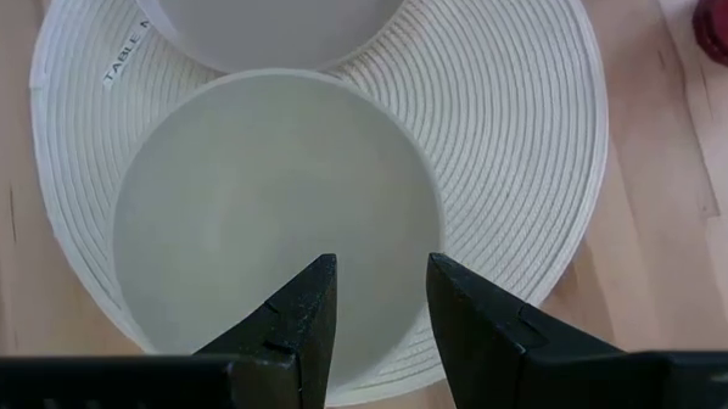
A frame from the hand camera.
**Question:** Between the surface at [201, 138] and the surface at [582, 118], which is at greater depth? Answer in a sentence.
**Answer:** Of the surface at [201, 138] and the surface at [582, 118], the one sitting further away is the surface at [582, 118].

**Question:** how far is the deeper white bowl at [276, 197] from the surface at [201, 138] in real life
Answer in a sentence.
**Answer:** The actual distance between the surface at [201, 138] and the deeper white bowl at [276, 197] is close to 6.3 cm.

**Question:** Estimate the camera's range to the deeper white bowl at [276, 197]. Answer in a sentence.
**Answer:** The deeper white bowl at [276, 197] appears at a camera distance of 24.5 cm.

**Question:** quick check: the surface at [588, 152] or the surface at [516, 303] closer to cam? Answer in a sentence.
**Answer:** Depth-wise, of the surface at [588, 152] and the surface at [516, 303], the nearer is the surface at [516, 303].

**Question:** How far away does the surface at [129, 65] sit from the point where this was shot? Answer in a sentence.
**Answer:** Relative to the camera, the surface at [129, 65] sits at a depth of 25.2 cm.

